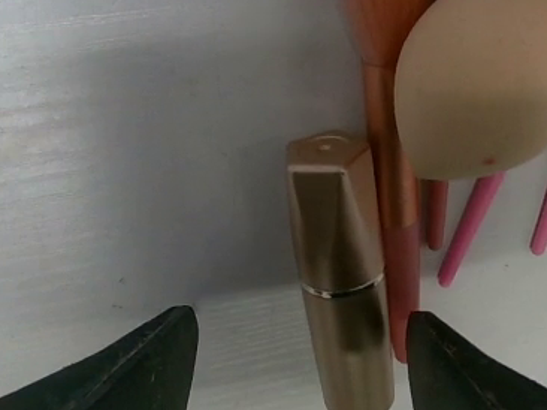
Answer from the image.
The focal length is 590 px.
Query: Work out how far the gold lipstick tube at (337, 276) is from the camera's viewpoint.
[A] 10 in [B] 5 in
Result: B
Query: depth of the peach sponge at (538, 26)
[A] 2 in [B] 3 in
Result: B
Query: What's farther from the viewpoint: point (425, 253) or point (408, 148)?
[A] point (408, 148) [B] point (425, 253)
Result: B
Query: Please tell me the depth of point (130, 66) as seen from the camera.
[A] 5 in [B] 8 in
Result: A
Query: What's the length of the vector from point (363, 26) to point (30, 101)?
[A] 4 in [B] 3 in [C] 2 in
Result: B
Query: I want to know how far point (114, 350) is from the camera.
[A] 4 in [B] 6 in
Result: A
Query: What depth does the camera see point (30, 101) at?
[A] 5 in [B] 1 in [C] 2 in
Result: A
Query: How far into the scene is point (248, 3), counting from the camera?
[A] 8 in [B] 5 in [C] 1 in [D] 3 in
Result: B
